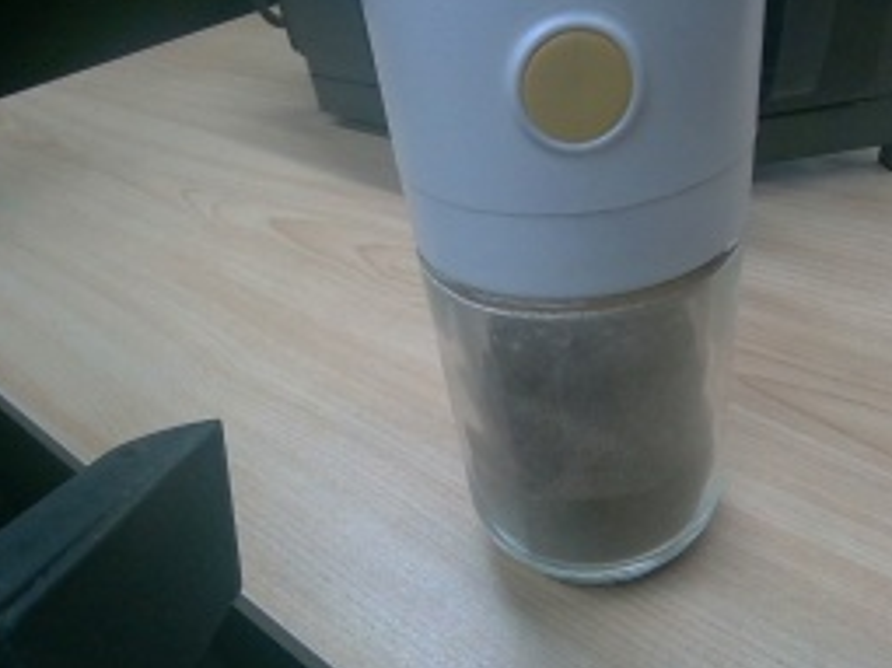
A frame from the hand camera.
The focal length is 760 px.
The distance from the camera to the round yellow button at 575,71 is 93 millimetres.
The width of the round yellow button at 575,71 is 14 millimetres.
